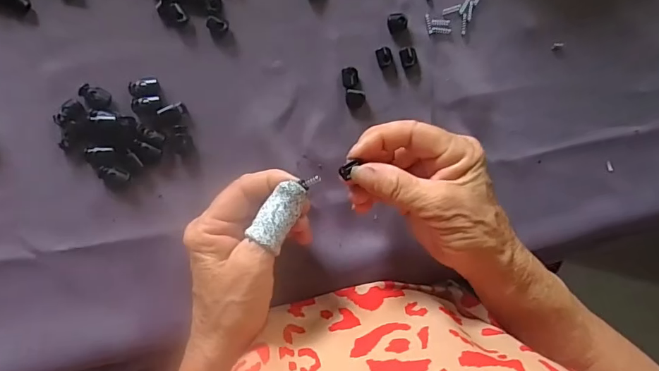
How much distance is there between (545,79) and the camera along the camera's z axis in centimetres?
36.1

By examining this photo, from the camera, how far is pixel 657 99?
373 mm

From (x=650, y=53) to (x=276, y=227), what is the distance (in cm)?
35.5

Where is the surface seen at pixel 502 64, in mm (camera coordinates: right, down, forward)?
(142, -99, 354)

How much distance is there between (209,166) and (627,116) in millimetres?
356

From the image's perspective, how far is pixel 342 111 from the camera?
13.30 inches

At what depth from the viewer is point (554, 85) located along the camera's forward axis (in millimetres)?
364

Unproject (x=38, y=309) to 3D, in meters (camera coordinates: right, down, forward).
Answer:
(-0.212, 0.090, 0.315)

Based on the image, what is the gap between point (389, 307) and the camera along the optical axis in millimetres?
311

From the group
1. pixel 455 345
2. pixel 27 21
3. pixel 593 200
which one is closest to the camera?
pixel 455 345

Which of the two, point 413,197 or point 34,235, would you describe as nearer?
point 413,197

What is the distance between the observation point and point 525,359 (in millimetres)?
224

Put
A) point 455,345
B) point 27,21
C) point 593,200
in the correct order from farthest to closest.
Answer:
point 593,200 → point 27,21 → point 455,345

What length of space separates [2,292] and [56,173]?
0.304 feet

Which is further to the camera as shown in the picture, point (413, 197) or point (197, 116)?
point (197, 116)

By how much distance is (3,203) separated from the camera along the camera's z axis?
1.004ft

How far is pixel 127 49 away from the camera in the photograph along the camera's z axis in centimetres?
31.5

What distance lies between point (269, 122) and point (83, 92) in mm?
133

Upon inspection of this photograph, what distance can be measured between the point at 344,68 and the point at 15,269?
0.923ft

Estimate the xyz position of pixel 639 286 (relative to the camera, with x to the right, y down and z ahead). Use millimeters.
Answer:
(724, 236, 1009)

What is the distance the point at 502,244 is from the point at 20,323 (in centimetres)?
34.1

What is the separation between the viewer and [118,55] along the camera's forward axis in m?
0.314

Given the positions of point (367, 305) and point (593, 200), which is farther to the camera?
point (593, 200)
